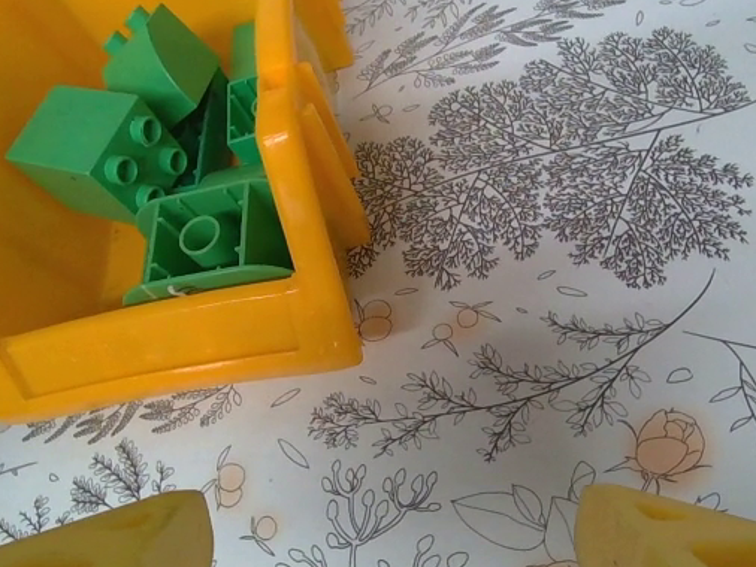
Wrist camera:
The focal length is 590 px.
Q1. Looking at the image, how far left or right of the fingertips is the yellow container seen at (x=18, y=279)? Roughly is fine. Don't use digits.
A1. One hundred nineteen millimetres left

Q2. What's the along-axis gap between the gripper tips and the yellow container seen at (x=18, y=279)? Roughly is fine. Don't use digits.
A2. One hundred two millimetres

